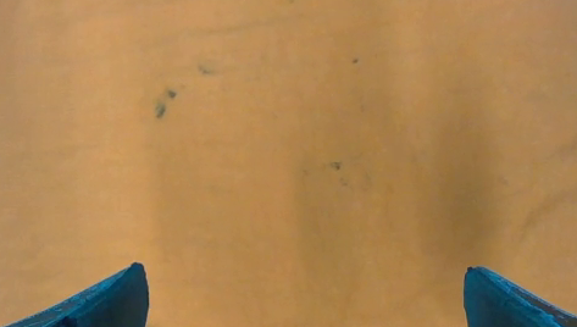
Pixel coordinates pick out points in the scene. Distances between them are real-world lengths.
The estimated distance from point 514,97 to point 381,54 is 5.8 cm.
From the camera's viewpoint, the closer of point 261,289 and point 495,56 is point 495,56.
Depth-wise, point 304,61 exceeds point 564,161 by 3.9 cm.
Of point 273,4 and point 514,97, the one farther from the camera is point 273,4.
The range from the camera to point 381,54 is 23.1 cm.
